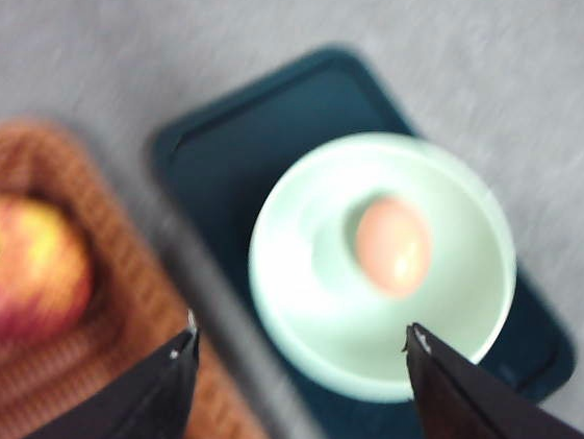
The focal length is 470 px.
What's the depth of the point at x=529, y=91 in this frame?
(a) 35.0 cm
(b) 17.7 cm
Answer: (a) 35.0 cm
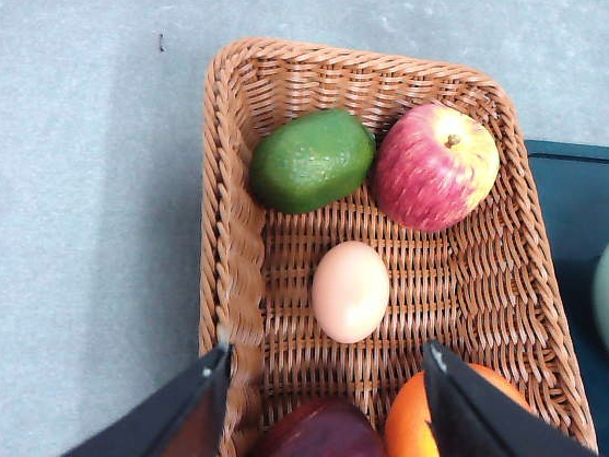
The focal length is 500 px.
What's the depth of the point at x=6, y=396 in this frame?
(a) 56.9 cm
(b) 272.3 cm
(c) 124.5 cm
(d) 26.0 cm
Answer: (d) 26.0 cm
